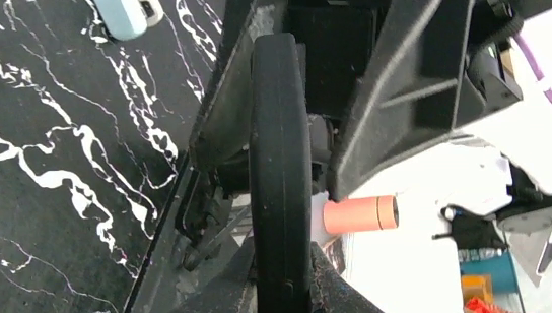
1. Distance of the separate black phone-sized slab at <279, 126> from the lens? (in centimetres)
It's 8.6 centimetres away.
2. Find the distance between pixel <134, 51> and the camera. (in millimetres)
Approximately 407 millimetres.
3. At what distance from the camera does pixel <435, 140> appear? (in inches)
It's roughly 7.0 inches from the lens.
